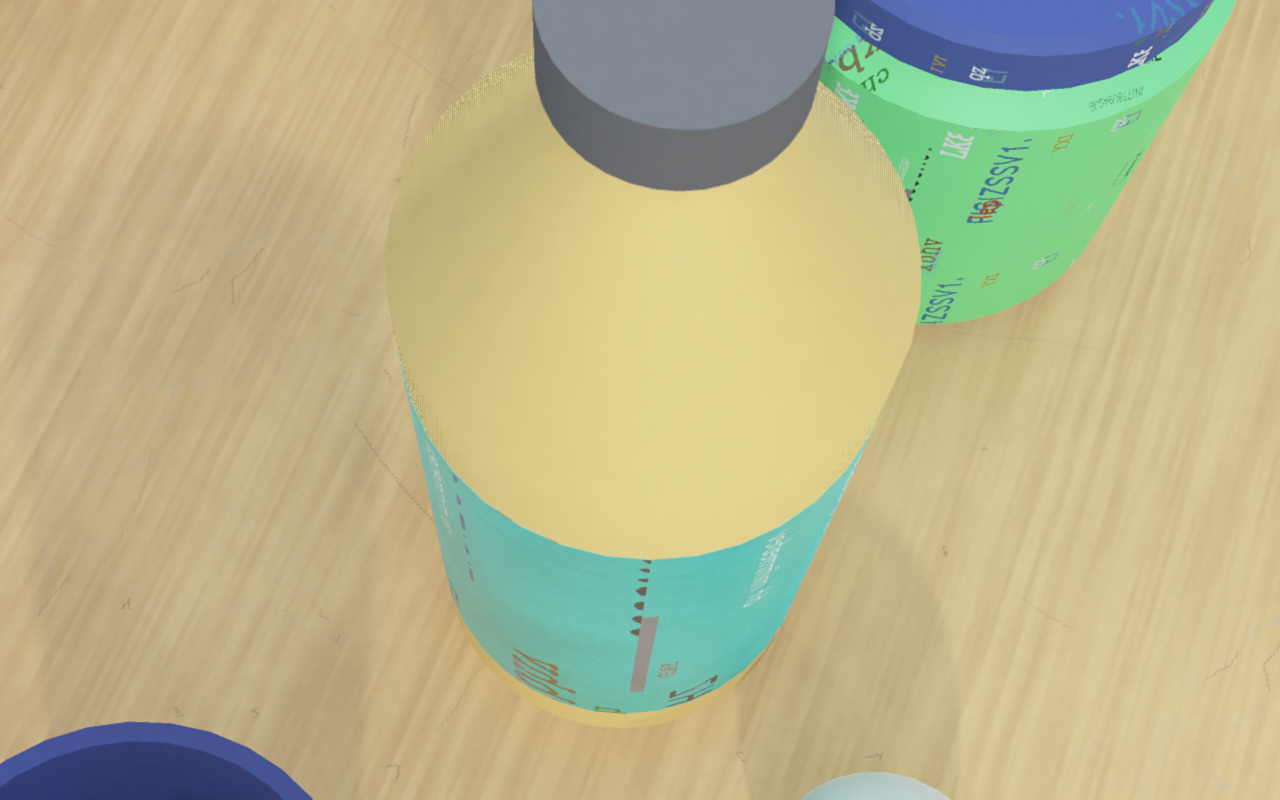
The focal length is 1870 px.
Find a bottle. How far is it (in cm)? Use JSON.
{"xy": [645, 341], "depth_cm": 21.2}
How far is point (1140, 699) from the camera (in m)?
0.369
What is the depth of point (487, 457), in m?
0.232
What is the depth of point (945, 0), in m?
0.296
